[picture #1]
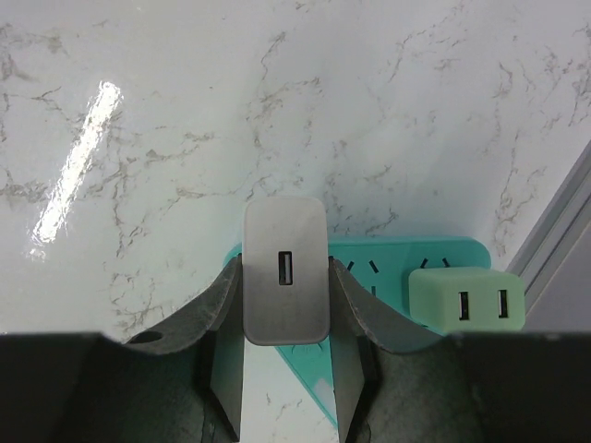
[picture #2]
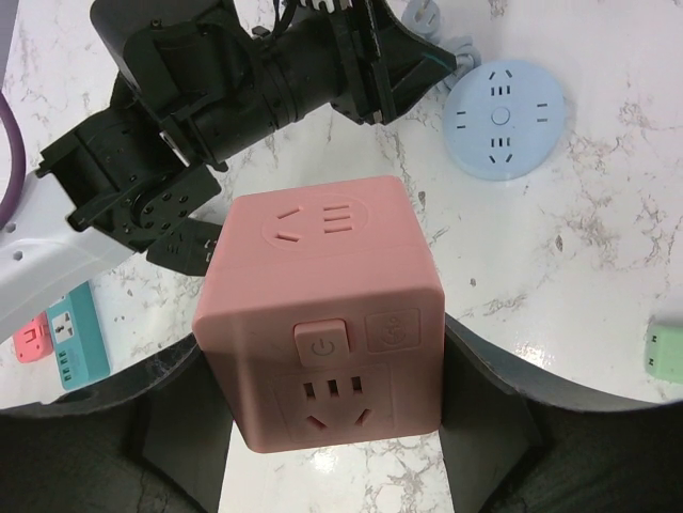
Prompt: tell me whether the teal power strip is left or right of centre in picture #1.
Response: Right

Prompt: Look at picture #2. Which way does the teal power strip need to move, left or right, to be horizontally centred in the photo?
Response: Right

